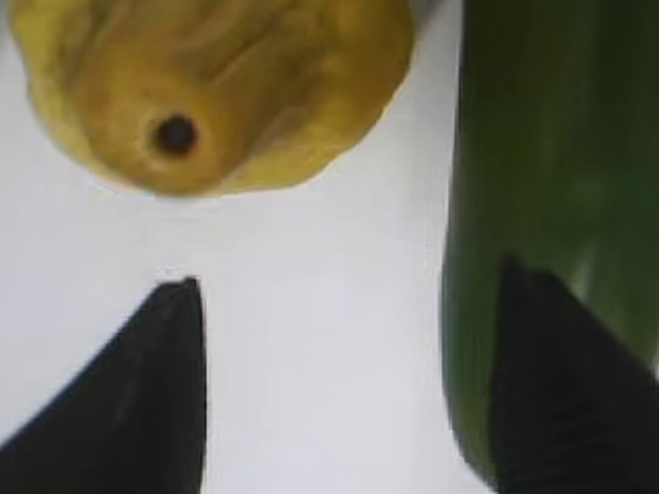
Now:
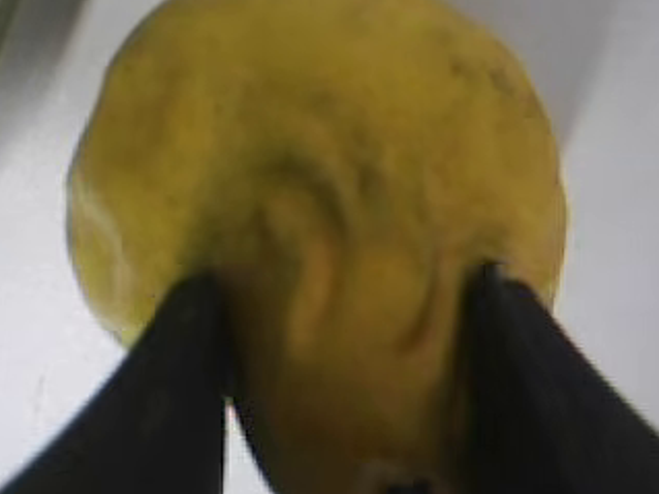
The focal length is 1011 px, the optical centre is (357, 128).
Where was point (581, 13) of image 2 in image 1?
out of view
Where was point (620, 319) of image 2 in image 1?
hidden
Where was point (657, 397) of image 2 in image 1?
hidden
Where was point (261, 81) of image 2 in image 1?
out of view
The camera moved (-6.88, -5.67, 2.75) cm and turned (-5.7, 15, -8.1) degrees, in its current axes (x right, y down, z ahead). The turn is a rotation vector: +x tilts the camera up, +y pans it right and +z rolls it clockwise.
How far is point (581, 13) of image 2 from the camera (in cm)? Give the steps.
Same point in image 1: out of view, so can't triangulate
Depth by eye ≈ 17.5 cm
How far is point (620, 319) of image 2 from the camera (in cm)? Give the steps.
Same point in image 1: hidden, so can't triangulate
Depth by eye ≈ 18.8 cm
